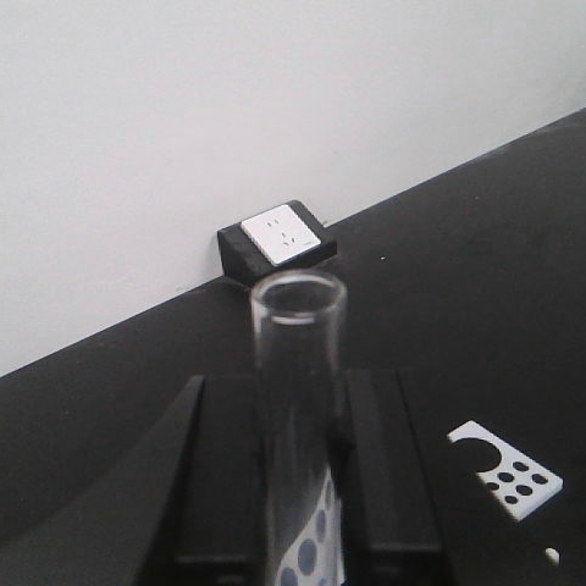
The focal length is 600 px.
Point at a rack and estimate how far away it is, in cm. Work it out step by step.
Location: (506, 470)
Edge pixels: (471, 420), (542, 505)
Apparent size = sqrt((542 - 471)^2 + (505 - 420)^2) = 111 px
Actual size: about 6.9 cm
Depth = focal length * actual size / apparent size = 600 * 6.9 / 111 = 37.3 cm
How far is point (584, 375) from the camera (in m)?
0.572
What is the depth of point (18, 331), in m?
0.697
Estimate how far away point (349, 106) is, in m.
0.938
